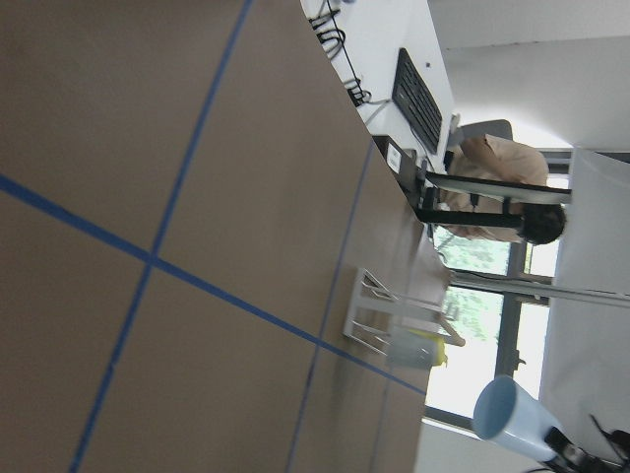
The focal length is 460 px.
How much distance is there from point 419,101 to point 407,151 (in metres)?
0.27

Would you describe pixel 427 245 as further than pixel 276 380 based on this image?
Yes

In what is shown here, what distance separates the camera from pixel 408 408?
1341 mm

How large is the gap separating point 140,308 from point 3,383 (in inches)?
5.16

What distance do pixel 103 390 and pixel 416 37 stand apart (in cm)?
130.0

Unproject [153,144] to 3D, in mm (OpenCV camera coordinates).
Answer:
(-158, -92, 444)

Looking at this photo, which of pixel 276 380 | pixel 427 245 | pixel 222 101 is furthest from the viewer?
pixel 427 245

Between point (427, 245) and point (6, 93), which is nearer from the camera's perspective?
point (6, 93)

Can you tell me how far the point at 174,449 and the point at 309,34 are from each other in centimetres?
57.4

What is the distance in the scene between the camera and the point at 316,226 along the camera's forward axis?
0.75 m

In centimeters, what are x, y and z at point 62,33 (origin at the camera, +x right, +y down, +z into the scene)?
(-19.7, -16.0, 35.5)

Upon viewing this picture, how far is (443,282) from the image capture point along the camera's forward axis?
1584mm

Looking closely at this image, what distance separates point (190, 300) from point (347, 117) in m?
0.45

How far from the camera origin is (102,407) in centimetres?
42.7

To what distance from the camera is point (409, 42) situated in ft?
4.34

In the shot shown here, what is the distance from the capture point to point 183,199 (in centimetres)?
48.7

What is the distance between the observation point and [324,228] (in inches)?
30.45

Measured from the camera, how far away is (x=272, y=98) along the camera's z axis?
603 mm

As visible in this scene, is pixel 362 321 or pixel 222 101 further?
pixel 362 321

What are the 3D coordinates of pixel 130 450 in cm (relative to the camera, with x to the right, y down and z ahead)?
(-18.7, 21.3, 46.0)

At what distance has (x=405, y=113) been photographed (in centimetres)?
133.6

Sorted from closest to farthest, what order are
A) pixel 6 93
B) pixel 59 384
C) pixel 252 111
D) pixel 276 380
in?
pixel 6 93 < pixel 59 384 < pixel 252 111 < pixel 276 380

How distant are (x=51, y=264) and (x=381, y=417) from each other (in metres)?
0.96
